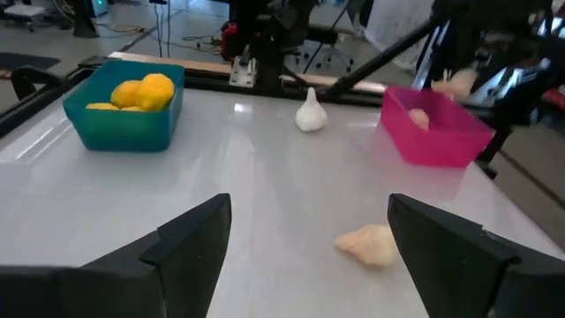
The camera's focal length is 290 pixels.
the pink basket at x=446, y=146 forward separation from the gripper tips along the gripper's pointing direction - 33.2 cm
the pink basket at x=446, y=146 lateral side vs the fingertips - right
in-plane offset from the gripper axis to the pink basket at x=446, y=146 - right: 24.2 cm, down: 7.4 cm
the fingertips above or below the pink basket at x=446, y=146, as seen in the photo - below
